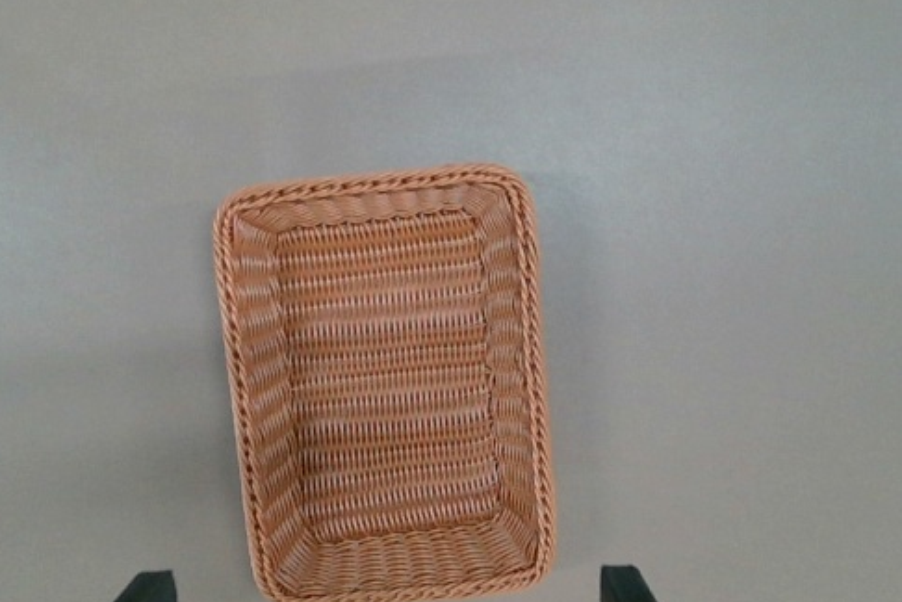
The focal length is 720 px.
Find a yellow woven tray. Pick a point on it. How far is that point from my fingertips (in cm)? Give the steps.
Where the fingertips would meet: at (389, 580), depth ≈ 16.4 cm
Yellow woven tray: at (381, 296), depth ≈ 60.5 cm
Forward = object depth - fingertip depth = 60.5 - 16.4 = 44.1 cm
Right of the fingertips ≈ -3.6 cm
Down from the fingertips ≈ -7.9 cm
Distance = √(forward² + right² + down²) = √(44.1² + (-3.6)² + (-7.9)²) = 44.9 cm
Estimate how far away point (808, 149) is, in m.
0.59
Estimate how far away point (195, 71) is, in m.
0.58
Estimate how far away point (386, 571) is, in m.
0.60
